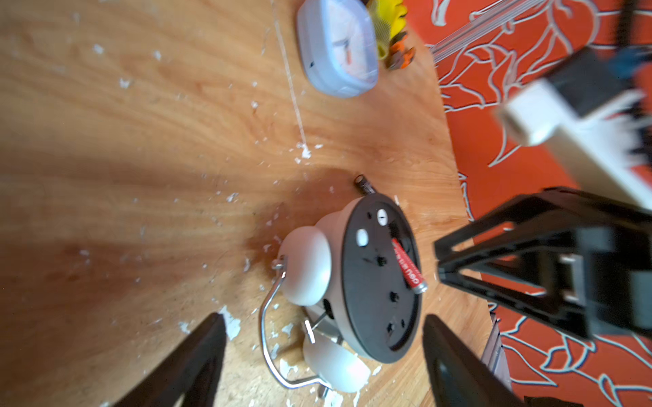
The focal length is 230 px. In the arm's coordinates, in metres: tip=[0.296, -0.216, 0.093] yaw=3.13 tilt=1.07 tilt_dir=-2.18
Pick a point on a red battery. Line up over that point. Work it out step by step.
Red battery: pixel (413, 276)
Spot straight below the gripper: (242, 311)
Error right in the image: about 0.125 m
Error up in the image: about 0.021 m
Image right, in the arm's axes = (cos(yaw), sin(yaw)) = (cos(3.13), sin(3.13)) = (-1.000, 0.012)
Image up, in the arm's axes = (-sin(yaw), cos(yaw)) = (-0.012, -1.000)
Move = error right * image right + error up * image up = 0.125 * (-1.000, 0.012) + 0.021 * (-0.012, -1.000) = (-0.125, -0.019) m
Target = tip + move = (0.296, -0.216) + (-0.125, -0.019) = (0.171, -0.235) m
Distance to move = sqrt((-0.125)^2 + (-0.019)^2) = 0.126 m
Lined up to begin with (within 0.02 m)? 0.126 >= 0.02, so no
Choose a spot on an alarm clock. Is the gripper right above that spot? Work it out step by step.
Alarm clock: pixel (333, 23)
Spot straight below the gripper: (242, 311)
Error right in the image: about 0.039 m
Error up in the image: about 0.241 m
Image right, in the arm's axes = (cos(yaw), sin(yaw)) = (cos(3.13), sin(3.13)) = (-1.000, 0.012)
Image up, in the arm's axes = (-sin(yaw), cos(yaw)) = (-0.012, -1.000)
Move = error right * image right + error up * image up = 0.039 * (-1.000, 0.012) + 0.241 * (-0.012, -1.000) = (-0.042, -0.241) m
Target = tip + move = (0.296, -0.216) + (-0.042, -0.241) = (0.254, -0.457) m
Distance to move = sqrt((-0.042)^2 + (-0.241)^2) = 0.245 m
Lined up (within 0.02 m)? 0.245 >= 0.02, so no
